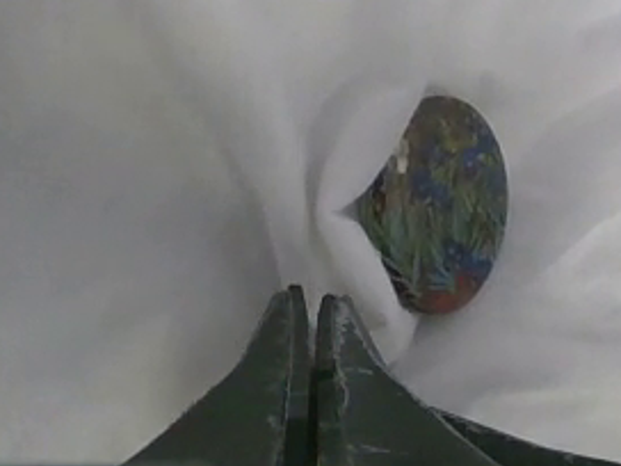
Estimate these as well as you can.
Measured from the camera, the farther of pixel (151, 311) and pixel (574, 74) is pixel (574, 74).
From the lens, pixel (261, 405) is about 97 mm away.
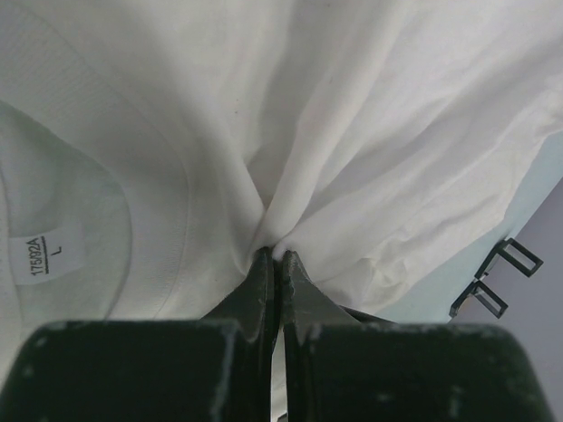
Measured from the camera, the farther of pixel (143, 242) and pixel (191, 255) is pixel (191, 255).
From the lens, pixel (169, 278) is about 139 mm away.
